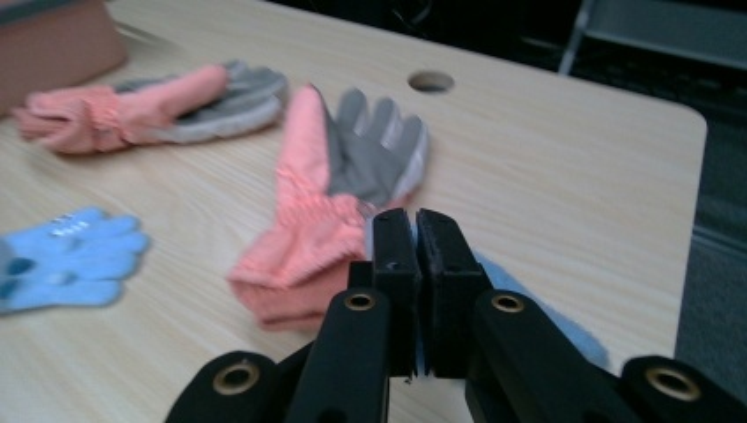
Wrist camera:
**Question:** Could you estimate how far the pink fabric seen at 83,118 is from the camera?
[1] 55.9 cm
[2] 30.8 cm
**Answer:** 2

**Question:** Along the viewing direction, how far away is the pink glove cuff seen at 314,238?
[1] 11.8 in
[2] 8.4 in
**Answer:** 2

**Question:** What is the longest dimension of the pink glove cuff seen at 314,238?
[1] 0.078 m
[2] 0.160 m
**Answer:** 1

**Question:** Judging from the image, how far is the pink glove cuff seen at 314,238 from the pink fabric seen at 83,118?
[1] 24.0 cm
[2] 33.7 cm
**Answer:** 1

